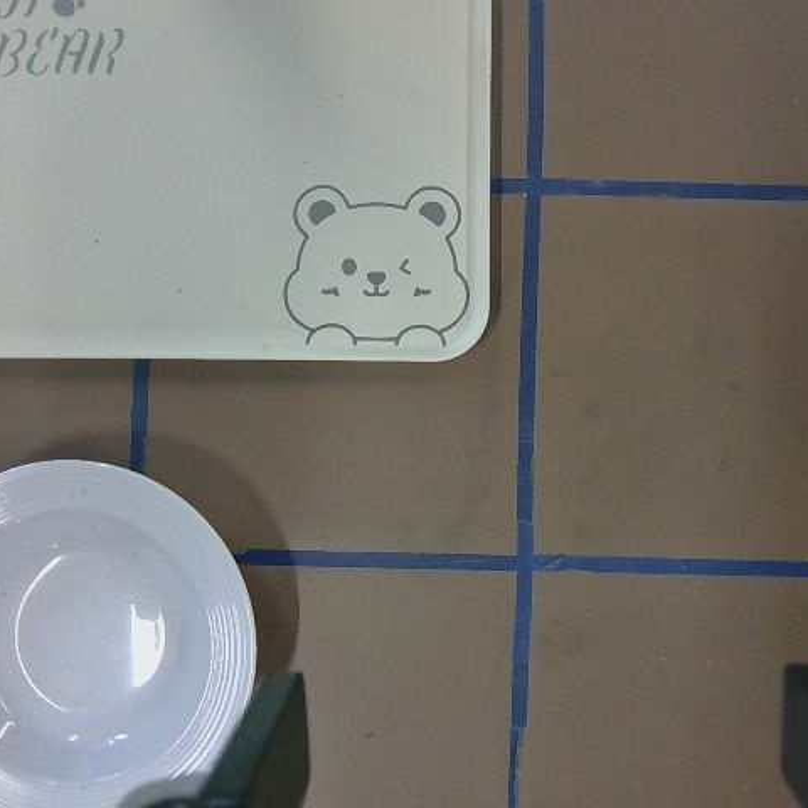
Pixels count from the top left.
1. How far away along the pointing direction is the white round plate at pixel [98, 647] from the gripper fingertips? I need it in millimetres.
315 mm
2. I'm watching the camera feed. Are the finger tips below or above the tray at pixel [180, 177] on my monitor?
below
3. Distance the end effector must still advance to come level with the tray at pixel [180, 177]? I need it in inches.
14.1 in
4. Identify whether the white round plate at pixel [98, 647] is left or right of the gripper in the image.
left
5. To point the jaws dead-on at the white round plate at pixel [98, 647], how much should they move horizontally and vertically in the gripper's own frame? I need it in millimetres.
252 mm to the left; 130 mm down
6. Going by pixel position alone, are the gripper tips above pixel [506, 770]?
yes
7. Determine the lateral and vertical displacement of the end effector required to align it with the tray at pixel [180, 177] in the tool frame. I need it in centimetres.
20.4 cm to the left; 16.3 cm up
